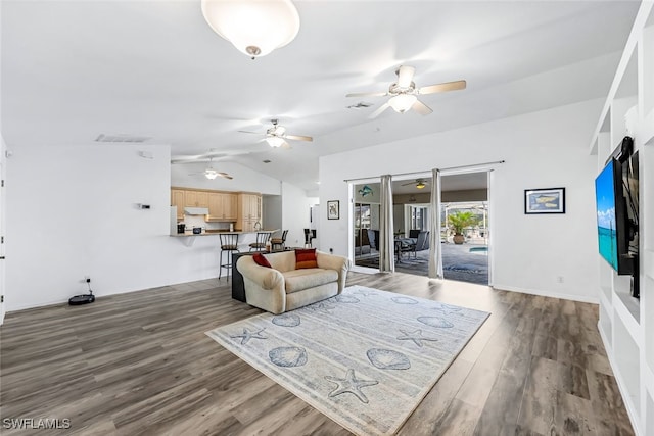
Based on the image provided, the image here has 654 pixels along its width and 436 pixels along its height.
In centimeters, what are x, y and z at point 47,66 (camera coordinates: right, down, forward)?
(-226, -122, 224)

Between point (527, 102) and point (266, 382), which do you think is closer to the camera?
point (266, 382)

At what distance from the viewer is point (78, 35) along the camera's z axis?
1.94m

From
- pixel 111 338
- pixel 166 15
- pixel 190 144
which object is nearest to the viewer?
pixel 166 15

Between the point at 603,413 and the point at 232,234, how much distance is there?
19.9 ft

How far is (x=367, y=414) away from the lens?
6.21ft

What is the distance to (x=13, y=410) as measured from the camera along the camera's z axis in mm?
1953

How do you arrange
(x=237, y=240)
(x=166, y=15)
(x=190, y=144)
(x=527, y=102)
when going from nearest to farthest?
(x=166, y=15)
(x=527, y=102)
(x=190, y=144)
(x=237, y=240)

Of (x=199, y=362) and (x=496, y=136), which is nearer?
(x=199, y=362)

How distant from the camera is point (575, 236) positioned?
447 cm

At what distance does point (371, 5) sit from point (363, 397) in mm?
2941

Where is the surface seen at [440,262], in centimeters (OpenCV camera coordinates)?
(245, 97, 594)

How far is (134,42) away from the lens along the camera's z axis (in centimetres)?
211

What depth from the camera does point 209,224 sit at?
9148mm

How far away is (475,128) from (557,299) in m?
3.33

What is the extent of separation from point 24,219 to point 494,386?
6.46m

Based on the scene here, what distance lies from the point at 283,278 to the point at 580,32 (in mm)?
4287

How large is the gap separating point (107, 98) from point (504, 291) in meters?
6.44

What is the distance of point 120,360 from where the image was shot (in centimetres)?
264

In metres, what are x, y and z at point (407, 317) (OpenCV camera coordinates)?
(1.08, 1.34, 3.73)

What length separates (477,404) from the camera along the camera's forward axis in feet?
6.52

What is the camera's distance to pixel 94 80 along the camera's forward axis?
255 centimetres

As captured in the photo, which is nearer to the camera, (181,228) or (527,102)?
(527,102)
